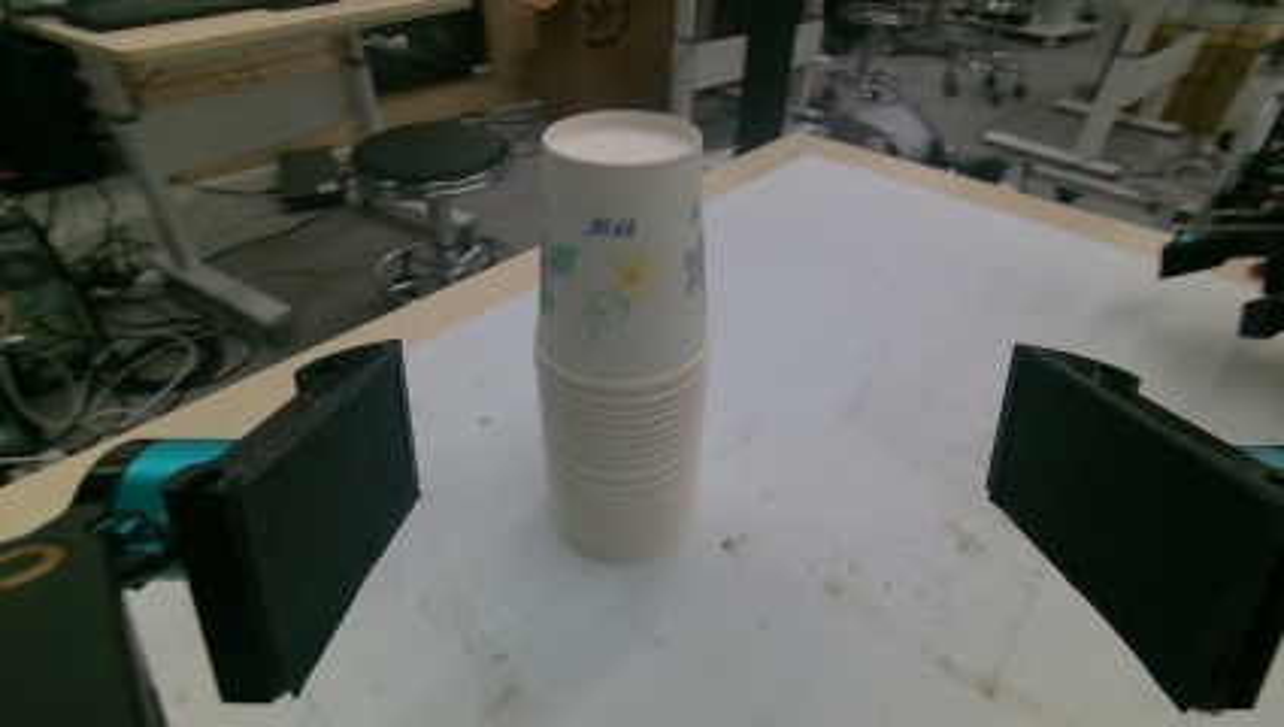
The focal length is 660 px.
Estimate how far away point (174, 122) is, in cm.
145.4
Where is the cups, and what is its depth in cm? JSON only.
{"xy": [628, 346], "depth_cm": 23.3}
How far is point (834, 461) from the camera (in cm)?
36.0
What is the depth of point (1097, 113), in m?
2.280
